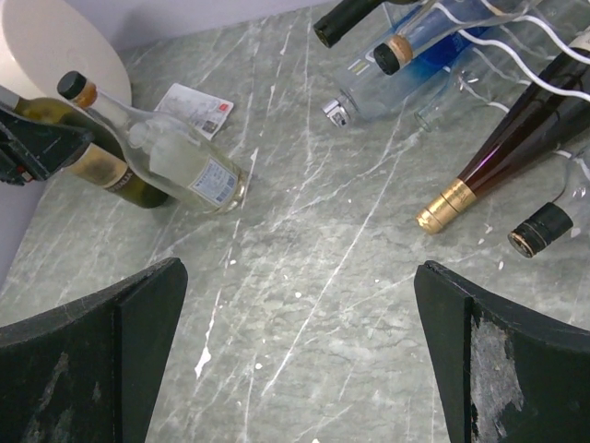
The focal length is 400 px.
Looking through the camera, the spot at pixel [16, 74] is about 0.572m away.
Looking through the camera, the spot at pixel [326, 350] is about 0.441m away.
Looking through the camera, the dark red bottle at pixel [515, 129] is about 0.382m away.
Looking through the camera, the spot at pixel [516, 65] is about 0.453m away.
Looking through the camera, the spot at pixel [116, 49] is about 0.900m away.
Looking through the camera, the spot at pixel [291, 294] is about 0.486m away.
